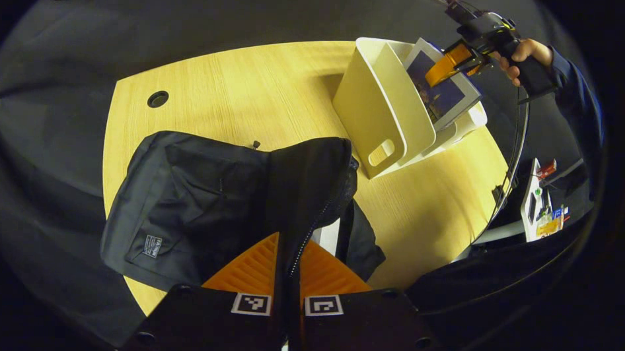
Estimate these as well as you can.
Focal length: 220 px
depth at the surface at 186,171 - 12 in
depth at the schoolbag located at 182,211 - 11 in
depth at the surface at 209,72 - 16 in
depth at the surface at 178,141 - 12 in
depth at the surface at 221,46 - 16 in
